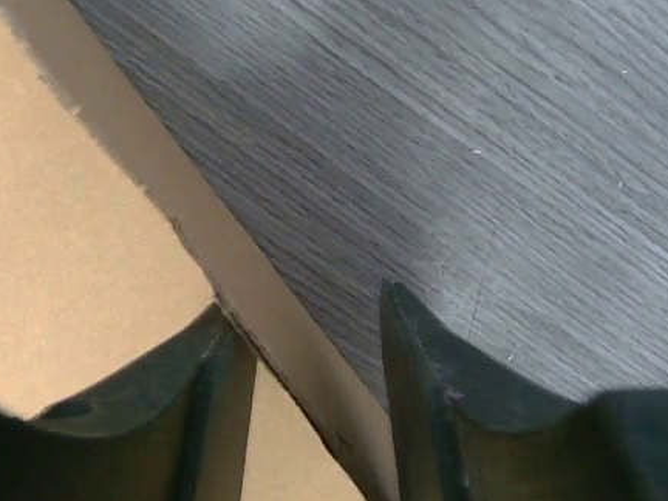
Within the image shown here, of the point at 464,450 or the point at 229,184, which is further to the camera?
the point at 229,184

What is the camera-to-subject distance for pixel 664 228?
164mm

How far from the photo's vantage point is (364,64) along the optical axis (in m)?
0.152

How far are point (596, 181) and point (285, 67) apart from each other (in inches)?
3.42

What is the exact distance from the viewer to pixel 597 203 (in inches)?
6.39

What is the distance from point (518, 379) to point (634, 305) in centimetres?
10.2

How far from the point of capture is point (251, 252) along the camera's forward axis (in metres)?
0.155

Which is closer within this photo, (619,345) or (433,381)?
(433,381)

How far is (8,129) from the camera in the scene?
0.151 meters

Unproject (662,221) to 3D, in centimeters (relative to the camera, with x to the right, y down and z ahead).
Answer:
(8.8, -0.8, 16.4)

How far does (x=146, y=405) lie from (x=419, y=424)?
39 millimetres

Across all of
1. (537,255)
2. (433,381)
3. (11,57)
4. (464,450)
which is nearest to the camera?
(464,450)

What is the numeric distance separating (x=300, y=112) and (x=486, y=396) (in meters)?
0.098

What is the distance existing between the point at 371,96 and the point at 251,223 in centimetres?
4.7

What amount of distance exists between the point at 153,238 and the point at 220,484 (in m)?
0.081

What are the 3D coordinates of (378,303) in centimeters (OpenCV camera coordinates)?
(1.2, 1.5, 17.1)

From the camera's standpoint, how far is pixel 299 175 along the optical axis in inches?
6.32

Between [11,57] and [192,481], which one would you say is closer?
[192,481]

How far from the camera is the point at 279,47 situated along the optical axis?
15.1cm

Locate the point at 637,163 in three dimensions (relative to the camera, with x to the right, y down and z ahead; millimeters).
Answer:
(80, -23, 159)

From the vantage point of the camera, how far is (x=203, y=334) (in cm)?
10.7

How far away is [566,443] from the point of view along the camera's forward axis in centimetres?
4.3

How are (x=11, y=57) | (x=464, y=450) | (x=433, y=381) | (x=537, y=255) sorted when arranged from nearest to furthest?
(x=464, y=450) → (x=433, y=381) → (x=11, y=57) → (x=537, y=255)
